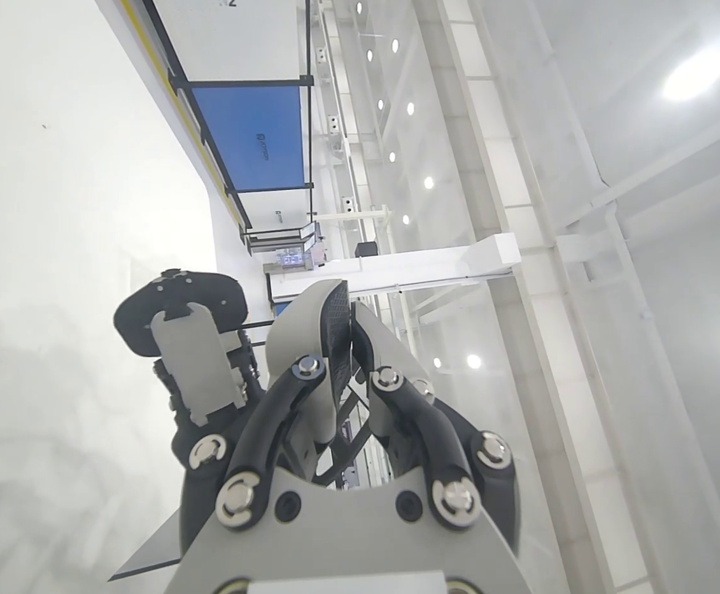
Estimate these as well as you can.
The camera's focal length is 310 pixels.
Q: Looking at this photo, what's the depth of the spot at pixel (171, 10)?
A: approximately 1.51 meters
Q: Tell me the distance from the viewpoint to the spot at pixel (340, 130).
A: approximately 6.21 meters
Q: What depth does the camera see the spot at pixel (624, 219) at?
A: approximately 2.87 meters
